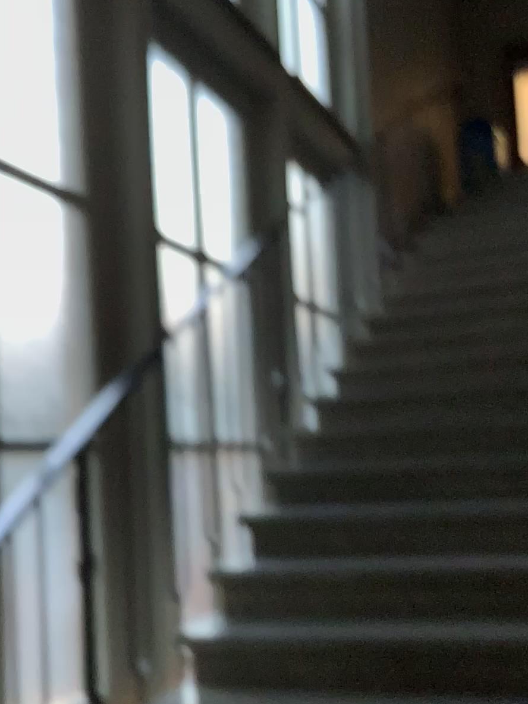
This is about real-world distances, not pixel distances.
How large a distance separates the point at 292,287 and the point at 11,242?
6.41ft

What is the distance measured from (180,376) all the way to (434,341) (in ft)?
4.34

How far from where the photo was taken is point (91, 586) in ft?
11.1

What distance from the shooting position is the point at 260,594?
322 centimetres

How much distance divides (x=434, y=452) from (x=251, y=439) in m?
0.76

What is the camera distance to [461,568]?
310 cm

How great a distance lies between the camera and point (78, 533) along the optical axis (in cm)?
334

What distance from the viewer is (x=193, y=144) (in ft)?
14.8

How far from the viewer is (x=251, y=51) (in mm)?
4761

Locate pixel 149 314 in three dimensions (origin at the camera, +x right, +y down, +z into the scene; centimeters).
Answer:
(-42, -14, 355)

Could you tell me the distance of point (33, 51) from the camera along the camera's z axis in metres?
3.61

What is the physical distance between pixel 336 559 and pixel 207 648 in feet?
1.84

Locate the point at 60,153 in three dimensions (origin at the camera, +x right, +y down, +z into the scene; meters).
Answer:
(-0.77, -0.74, 3.67)

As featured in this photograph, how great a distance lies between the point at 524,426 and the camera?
3.88m

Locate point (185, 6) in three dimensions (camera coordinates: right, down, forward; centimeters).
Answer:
(-35, -151, 431)

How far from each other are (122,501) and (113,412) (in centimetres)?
55

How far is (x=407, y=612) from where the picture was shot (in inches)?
118
